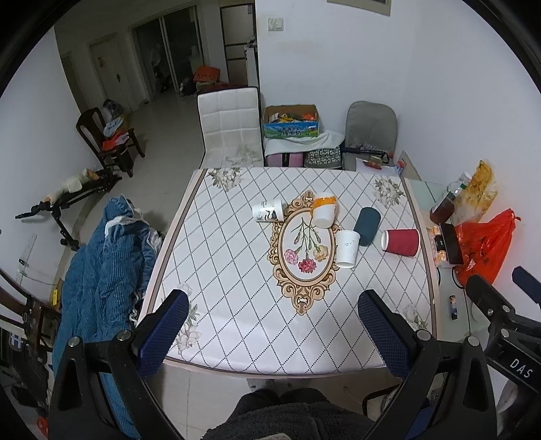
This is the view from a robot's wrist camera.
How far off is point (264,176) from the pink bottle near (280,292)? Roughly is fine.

This image doesn't seem to have a pink bottle in it.

Find the white printed cup. Give the pixel, then the depth in inches.

(268,211), 24 inches

Point to the red cup.

(401,241)

So how far away from us is the orange-and-white cup in this picture? Roughly is fine.

24 inches.

